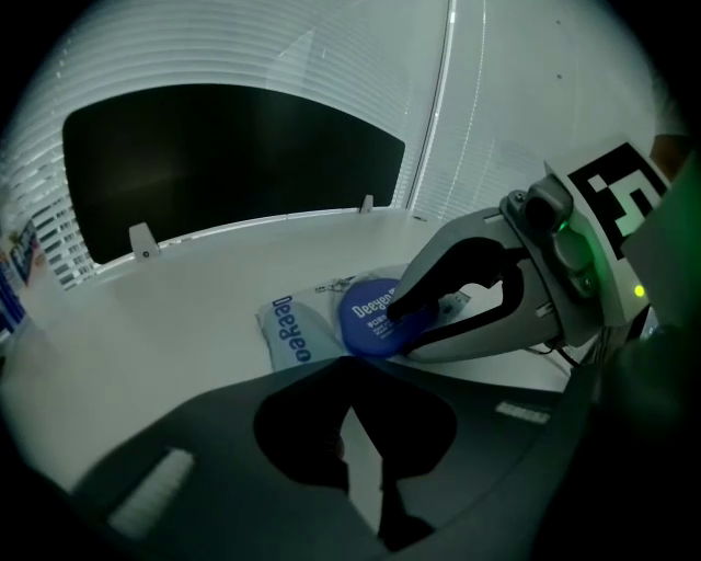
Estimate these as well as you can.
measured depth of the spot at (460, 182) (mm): 575
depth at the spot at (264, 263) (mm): 197
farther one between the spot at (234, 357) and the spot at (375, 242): spot at (375, 242)
